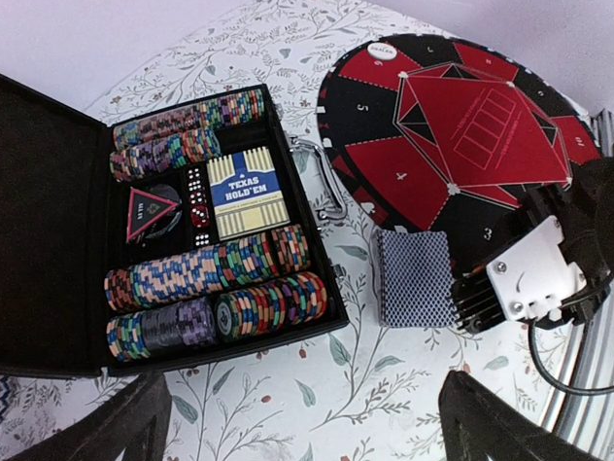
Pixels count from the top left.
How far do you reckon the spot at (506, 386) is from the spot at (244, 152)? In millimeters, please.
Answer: ~345 mm.
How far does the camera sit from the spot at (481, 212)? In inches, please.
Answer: ~13.0 in.
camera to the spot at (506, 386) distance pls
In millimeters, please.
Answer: ~246 mm.
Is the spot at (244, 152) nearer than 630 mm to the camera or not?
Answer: Yep.
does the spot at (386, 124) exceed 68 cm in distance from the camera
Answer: Nope.
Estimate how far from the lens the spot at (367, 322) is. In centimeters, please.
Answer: ~27.8 cm.
